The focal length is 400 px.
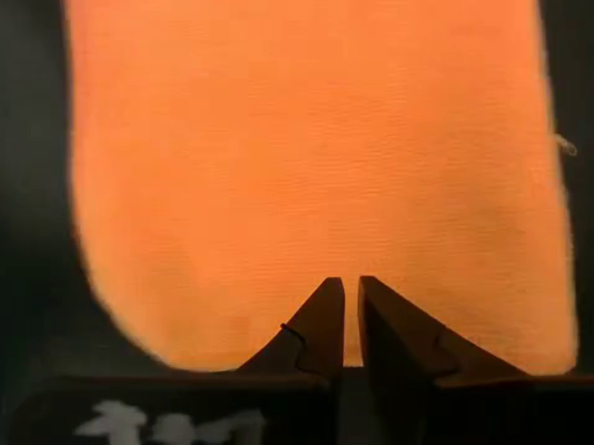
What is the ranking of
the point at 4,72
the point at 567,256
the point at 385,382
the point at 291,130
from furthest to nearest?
the point at 4,72 → the point at 291,130 → the point at 567,256 → the point at 385,382

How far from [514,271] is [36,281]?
19.2cm

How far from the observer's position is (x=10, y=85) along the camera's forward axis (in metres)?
0.184

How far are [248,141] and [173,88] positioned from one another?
0.040 meters

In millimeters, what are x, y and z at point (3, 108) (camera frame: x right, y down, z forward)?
(-134, -52, 186)

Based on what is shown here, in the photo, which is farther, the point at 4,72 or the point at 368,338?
the point at 4,72

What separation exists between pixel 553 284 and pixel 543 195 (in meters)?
0.029

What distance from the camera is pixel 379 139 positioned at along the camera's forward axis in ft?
0.459

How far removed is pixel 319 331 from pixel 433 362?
0.066 ft

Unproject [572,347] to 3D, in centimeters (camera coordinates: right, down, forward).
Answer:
(8.6, 3.9, 12.1)

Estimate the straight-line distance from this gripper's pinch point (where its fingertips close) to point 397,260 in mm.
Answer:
36

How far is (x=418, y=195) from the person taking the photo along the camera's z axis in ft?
0.447

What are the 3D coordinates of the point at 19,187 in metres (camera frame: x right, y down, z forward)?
(-0.125, -0.016, 0.183)

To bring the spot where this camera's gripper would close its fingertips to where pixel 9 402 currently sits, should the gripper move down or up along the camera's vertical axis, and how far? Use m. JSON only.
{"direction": "down", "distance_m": 0.059}

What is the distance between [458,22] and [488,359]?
11.4 cm

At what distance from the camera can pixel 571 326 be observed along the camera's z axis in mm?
122

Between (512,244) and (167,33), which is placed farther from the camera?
(167,33)

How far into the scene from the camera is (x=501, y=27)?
12.8 cm

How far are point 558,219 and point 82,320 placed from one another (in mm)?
186

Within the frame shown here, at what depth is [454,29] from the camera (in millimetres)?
132

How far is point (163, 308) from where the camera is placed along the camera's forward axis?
162mm

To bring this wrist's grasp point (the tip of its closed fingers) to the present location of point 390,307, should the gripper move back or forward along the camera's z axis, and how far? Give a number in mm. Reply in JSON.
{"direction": "back", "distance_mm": 26}

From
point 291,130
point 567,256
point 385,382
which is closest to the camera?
point 385,382

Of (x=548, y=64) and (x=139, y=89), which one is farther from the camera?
(x=139, y=89)

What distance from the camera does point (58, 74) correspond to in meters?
0.178

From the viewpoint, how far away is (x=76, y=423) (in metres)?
0.036

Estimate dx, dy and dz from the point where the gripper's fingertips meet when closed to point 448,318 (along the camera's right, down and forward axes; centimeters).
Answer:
(3.6, 1.3, 2.2)
